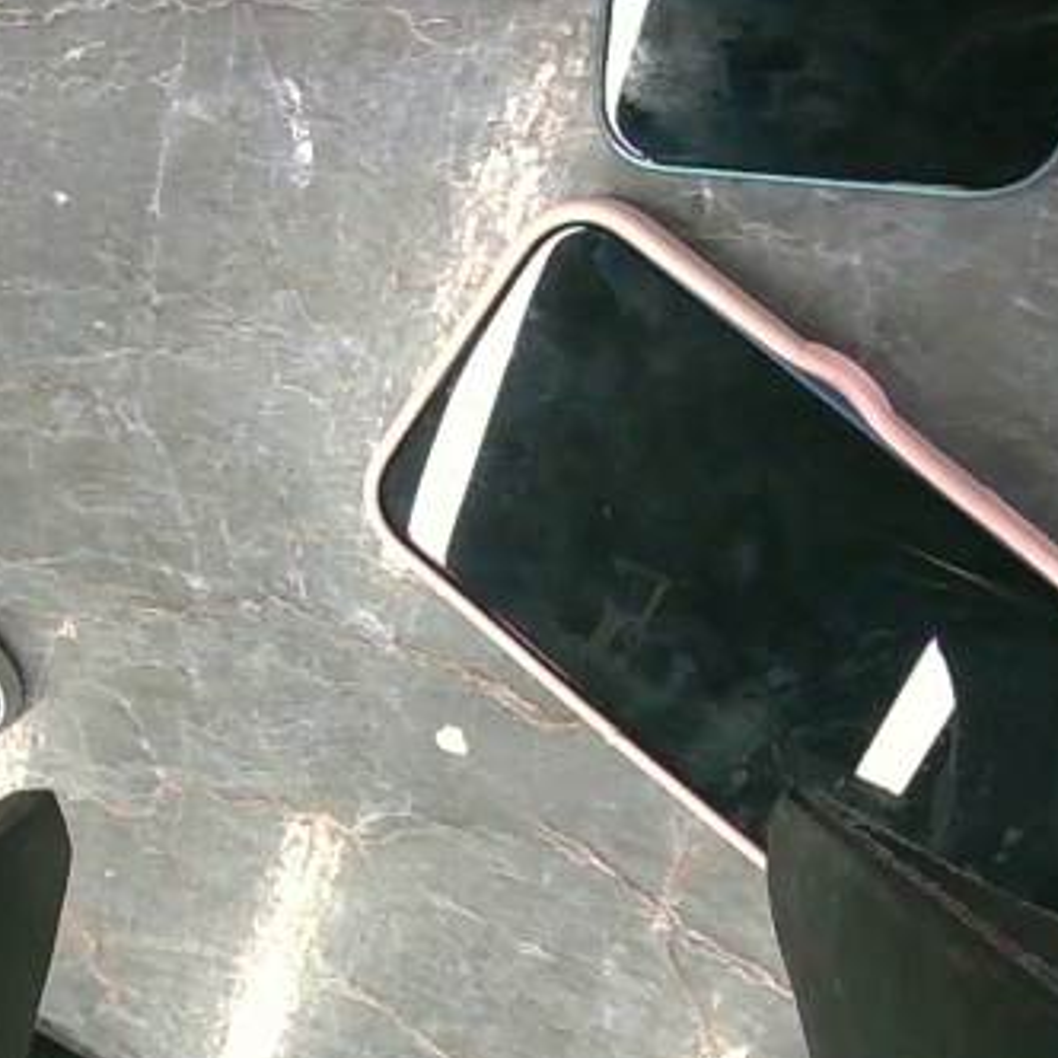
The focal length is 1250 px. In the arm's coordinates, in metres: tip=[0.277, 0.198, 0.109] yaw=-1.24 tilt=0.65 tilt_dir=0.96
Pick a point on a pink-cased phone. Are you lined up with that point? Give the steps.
Pink-cased phone: at (744, 313)
Spot straight below the gripper: (614, 611)
Offset right in the picture ≈ 0.019 m
Offset up in the picture ≈ 0.053 m
Picture right, in the arm's axes = (cos(yaw), sin(yaw)) = (cos(-1.24), sin(-1.24)) = (0.325, -0.946)
Picture up, in the arm's axes = (-sin(yaw), cos(yaw)) = (0.946, 0.325)
Move = offset right × picture right + offset up × picture up = 0.019 × (0.325, -0.946) + 0.053 × (0.946, 0.325) = (0.056, -0.001) m
Target = tip + move = (0.277, 0.198) + (0.056, -0.001) = (0.333, 0.197) m
Distance to move = √(0.056² + (-0.001)²) = 0.056 m
Lined up (within 0.02 m)? 0.056 ≥ 0.02, so no
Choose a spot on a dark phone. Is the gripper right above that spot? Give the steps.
Dark phone: at (661, 511)
Spot straight below the gripper: (614, 611)
Offset right in the picture ≈ 0.007 m
Offset up in the picture ≈ 0.019 m
Picture right, in the arm's axes = (cos(yaw), sin(yaw)) = (cos(-1.24), sin(-1.24)) = (0.325, -0.946)
Picture up, in the arm's axes = (-sin(yaw), cos(yaw)) = (0.946, 0.325)
Move = offset right × picture right + offset up × picture up = 0.007 × (0.325, -0.946) + 0.019 × (0.946, 0.325) = (0.020, 0.000) m
Target = tip + move = (0.277, 0.198) + (0.020, 0.000) = (0.297, 0.198) m
Distance to move = √(0.020² + 0.000²) = 0.02000 m
Lined up (within 0.02 m)? 0.02000 ≥ 0.02, so no
